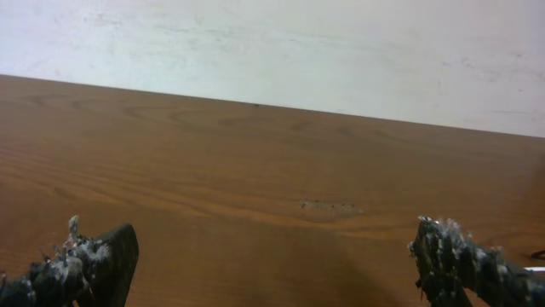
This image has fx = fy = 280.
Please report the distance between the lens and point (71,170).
37.3 centimeters

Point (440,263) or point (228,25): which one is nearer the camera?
point (440,263)

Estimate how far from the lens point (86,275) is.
6.8 centimeters

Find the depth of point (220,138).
47.2 centimeters

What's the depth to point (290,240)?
30.5 centimeters

